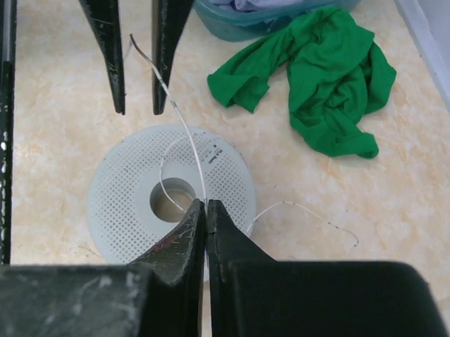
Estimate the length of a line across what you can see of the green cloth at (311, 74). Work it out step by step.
Actual size ≈ 19.5 cm
Edge pixels: (290, 119), (344, 10)
Apparent size = sqrt((344 - 290)^2 + (119 - 10)^2) = 122 px
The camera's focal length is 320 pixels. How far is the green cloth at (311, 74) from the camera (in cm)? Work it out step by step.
Distance = focal length * actual size / apparent size = 320 * 19.5 / 122 = 51.1 cm
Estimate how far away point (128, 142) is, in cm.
39.8
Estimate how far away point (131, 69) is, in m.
0.52
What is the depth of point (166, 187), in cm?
40.0
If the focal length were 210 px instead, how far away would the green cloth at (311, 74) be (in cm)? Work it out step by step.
Distance = focal length * actual size / apparent size = 210 * 19.5 / 122 = 33.6 cm
